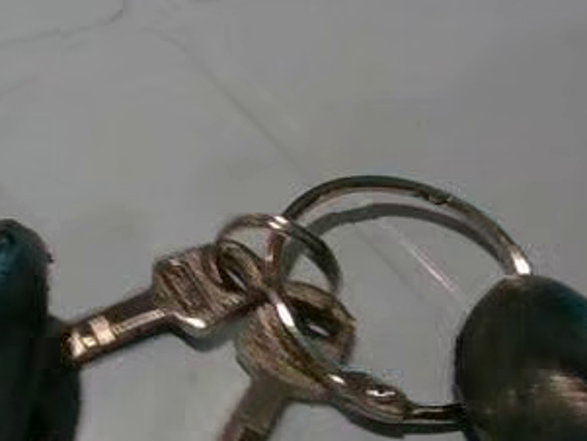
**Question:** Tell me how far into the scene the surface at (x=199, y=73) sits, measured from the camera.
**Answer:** 15.6 cm

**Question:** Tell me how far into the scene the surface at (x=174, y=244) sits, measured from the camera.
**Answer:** 12.3 cm

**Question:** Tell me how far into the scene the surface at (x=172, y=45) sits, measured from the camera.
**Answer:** 16.1 cm

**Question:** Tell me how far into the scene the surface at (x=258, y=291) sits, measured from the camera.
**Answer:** 11.4 cm

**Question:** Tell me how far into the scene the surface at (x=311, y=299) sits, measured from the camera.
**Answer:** 11.5 cm

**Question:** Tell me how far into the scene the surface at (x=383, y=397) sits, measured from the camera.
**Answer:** 10.7 cm

